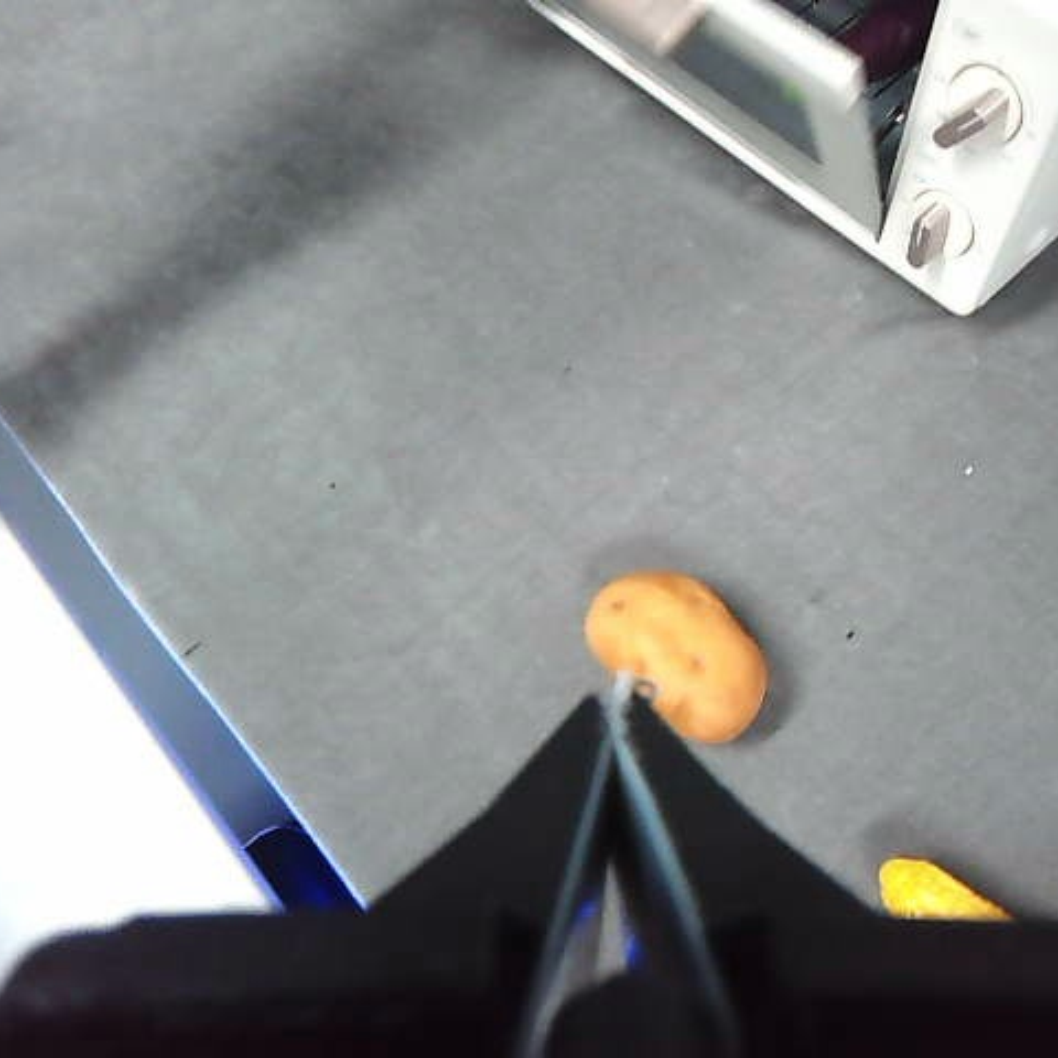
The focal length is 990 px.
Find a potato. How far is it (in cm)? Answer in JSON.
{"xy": [677, 655], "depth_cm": 43.7}
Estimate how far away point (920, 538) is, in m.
0.51
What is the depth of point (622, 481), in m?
0.53
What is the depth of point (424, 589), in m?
0.51
